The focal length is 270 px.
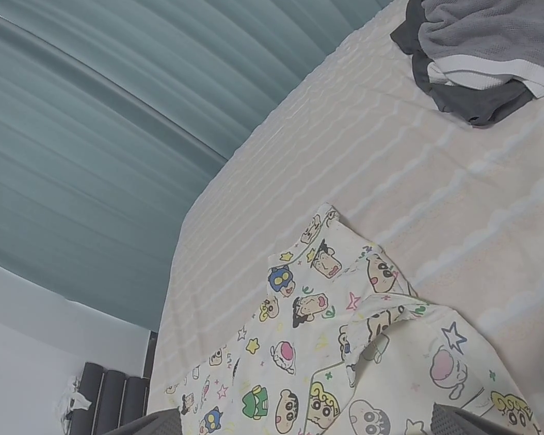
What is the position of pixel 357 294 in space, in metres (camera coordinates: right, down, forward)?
(0.093, 0.082, 0.270)

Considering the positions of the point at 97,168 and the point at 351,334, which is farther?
the point at 97,168

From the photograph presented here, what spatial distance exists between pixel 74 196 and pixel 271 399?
1.75 m

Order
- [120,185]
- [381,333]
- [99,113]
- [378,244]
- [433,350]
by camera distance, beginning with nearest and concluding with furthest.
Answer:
[433,350] → [381,333] → [378,244] → [99,113] → [120,185]

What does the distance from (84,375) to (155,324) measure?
0.78 meters

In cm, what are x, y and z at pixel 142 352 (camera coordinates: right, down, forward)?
(-112.0, 107.5, 194.9)

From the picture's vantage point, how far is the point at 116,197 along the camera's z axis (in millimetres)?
1566

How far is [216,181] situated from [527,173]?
1165 millimetres

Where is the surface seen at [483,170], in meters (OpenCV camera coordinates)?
(0.228, -0.063, 0.245)

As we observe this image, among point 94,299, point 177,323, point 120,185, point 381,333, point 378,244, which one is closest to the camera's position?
point 381,333

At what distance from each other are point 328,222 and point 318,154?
23.9cm

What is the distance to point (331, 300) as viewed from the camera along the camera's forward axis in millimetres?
299

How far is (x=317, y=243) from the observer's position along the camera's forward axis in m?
0.40

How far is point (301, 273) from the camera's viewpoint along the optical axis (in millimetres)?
384

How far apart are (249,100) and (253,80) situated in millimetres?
107

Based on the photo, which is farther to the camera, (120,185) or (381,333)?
(120,185)

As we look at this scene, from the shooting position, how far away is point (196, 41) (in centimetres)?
120.1

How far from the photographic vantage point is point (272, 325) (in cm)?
37.0

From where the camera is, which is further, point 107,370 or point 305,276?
point 107,370

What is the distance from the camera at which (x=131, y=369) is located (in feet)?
5.83

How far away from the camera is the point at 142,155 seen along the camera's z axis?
1458mm

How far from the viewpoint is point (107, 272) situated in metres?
1.82

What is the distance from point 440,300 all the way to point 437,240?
0.07m
